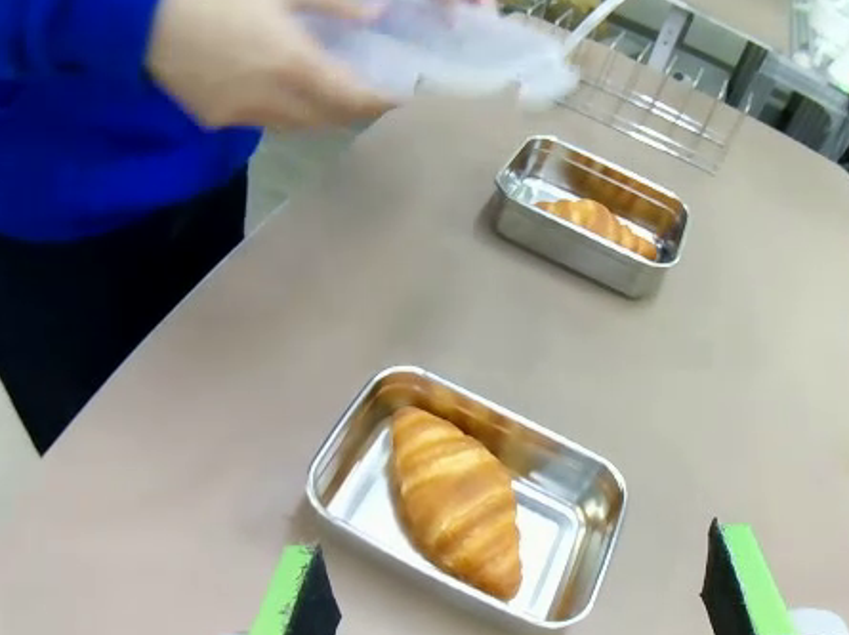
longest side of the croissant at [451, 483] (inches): 4.5
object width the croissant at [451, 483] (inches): 2.9
